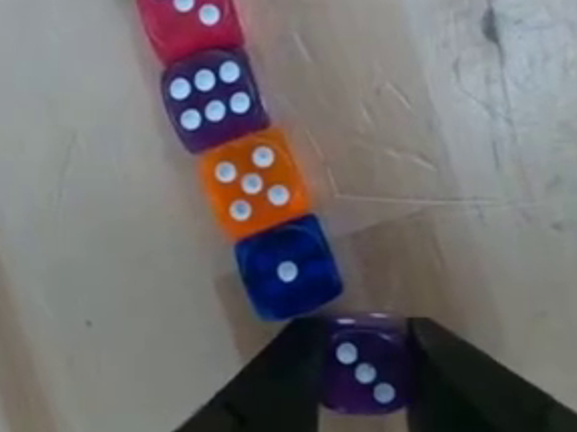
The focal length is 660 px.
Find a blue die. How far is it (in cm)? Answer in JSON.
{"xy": [288, 268], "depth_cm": 9.8}
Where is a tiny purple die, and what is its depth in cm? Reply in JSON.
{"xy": [216, 115], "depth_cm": 9.6}
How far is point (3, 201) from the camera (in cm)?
11.0
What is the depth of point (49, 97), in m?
0.109
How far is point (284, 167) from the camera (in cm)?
9.7
